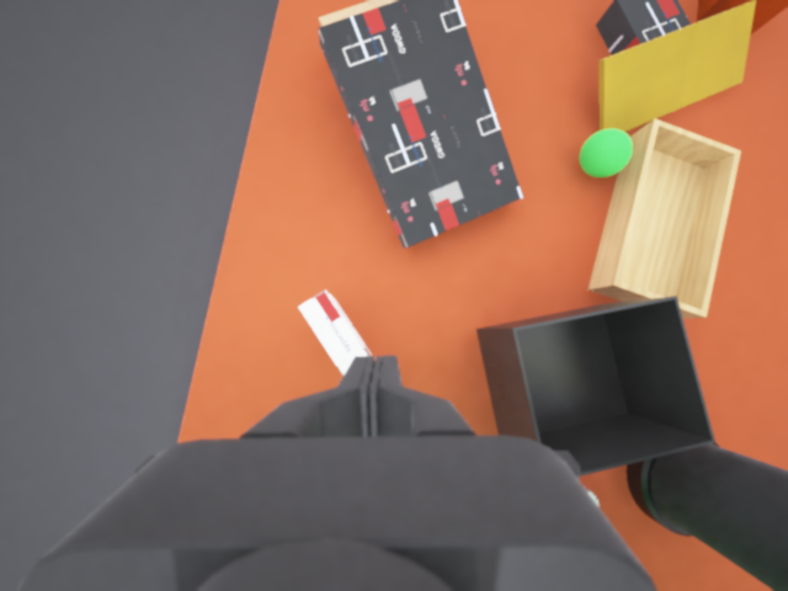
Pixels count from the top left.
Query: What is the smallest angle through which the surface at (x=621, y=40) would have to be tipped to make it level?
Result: 90 degrees.
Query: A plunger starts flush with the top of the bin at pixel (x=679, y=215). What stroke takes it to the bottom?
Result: 1.1 inches.
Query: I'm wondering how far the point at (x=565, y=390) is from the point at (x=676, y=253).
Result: 7.1 inches.
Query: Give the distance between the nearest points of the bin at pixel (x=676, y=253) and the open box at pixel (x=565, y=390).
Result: 0.4 inches.
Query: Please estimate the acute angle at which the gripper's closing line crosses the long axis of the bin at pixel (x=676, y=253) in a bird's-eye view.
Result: 71 degrees.
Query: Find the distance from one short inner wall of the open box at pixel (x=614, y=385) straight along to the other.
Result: 4.9 inches.
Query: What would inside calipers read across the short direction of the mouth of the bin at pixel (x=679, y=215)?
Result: 3.1 inches.
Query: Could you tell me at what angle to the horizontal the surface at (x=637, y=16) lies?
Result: 0 degrees.
